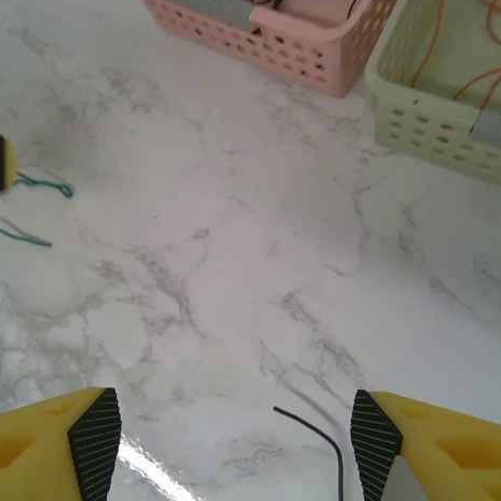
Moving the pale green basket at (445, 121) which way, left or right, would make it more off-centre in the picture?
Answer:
Right
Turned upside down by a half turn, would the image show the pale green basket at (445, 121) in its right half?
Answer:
No
